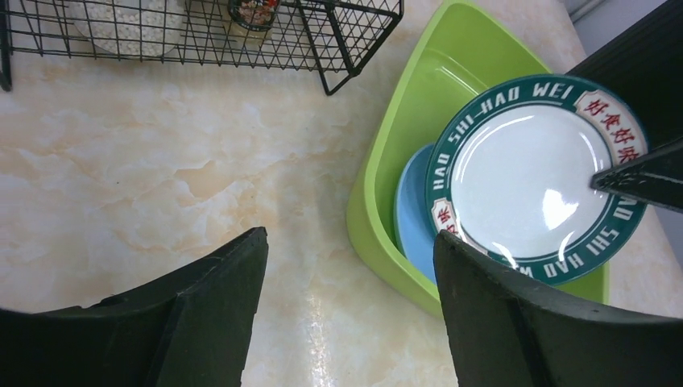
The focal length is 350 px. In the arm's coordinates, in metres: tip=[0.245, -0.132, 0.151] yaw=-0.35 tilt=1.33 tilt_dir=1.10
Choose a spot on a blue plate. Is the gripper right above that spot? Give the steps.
Blue plate: at (411, 221)
Spot straight below the gripper: (261, 288)
Offset right in the picture: about 0.133 m
Offset up in the picture: about 0.072 m
Picture right, in the arm's axes = (cos(yaw), sin(yaw)) = (cos(-0.35), sin(-0.35)) = (0.939, -0.343)
Picture up, in the arm's axes = (-sin(yaw), cos(yaw)) = (0.343, 0.939)
Move = offset right * picture right + offset up * picture up = 0.133 * (0.939, -0.343) + 0.072 * (0.343, 0.939) = (0.150, 0.022) m
Target = tip + move = (0.245, -0.132) + (0.150, 0.022) = (0.395, -0.110) m
Length of the move = sqrt(0.150^2 + 0.022^2) = 0.152 m
Lined up (within 0.02 m)? 0.152 >= 0.02, so no
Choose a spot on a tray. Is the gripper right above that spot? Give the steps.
Tray: at (468, 56)
Spot straight below the gripper: (261, 288)
Offset right in the picture: about 0.228 m
Offset up in the picture: about 0.310 m
Picture right, in the arm's axes = (cos(yaw), sin(yaw)) = (cos(-0.35), sin(-0.35)) = (0.939, -0.343)
Picture up, in the arm's axes = (-sin(yaw), cos(yaw)) = (0.343, 0.939)
Move = offset right * picture right + offset up * picture up = 0.228 * (0.939, -0.343) + 0.310 * (0.343, 0.939) = (0.320, 0.213) m
Target = tip + move = (0.245, -0.132) + (0.320, 0.213) = (0.565, 0.081) m
Length of the move = sqrt(0.320^2 + 0.213^2) = 0.384 m
Lined up (within 0.02 m)? 0.384 >= 0.02, so no
